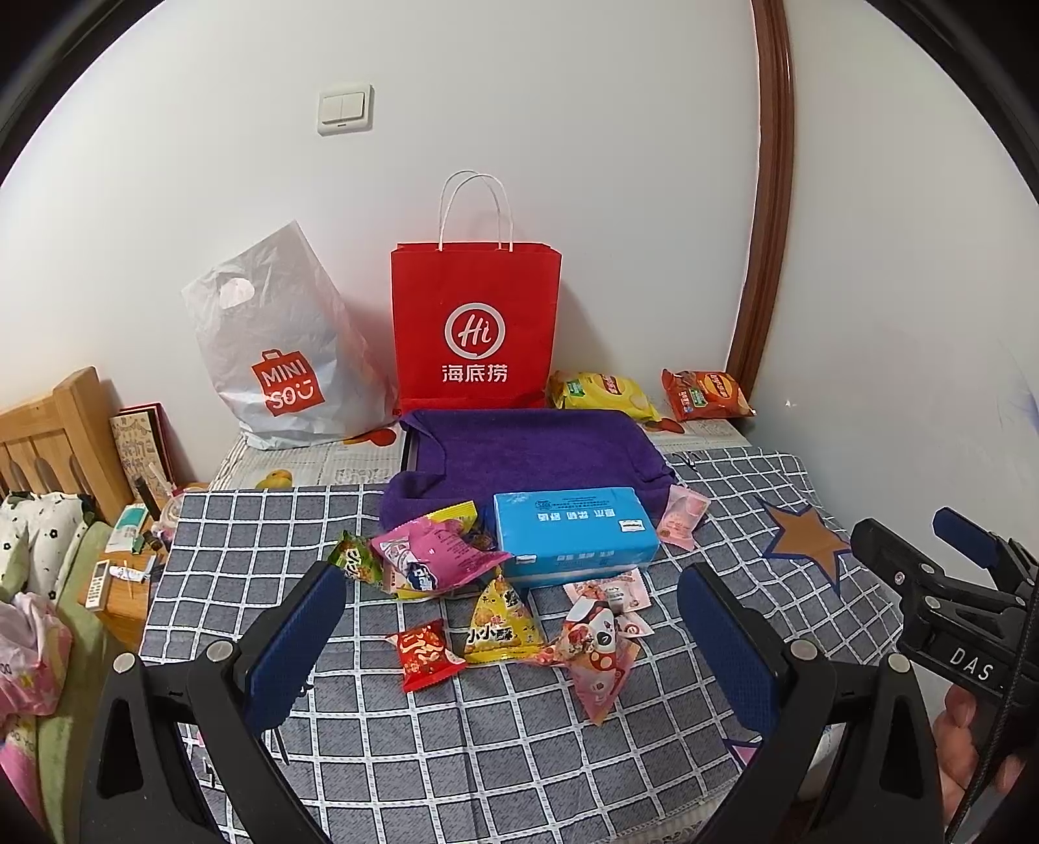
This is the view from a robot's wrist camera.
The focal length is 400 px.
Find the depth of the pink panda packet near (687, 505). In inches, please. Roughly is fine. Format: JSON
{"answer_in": 17}
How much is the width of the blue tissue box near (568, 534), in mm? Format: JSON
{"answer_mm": 93}
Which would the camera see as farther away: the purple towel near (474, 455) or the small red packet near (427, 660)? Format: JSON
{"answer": "purple towel"}
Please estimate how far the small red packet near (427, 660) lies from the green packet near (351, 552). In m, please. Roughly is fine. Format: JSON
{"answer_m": 0.12}
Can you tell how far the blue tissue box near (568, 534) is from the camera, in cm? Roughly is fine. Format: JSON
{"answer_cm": 37}
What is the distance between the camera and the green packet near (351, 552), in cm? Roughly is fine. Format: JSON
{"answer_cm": 34}
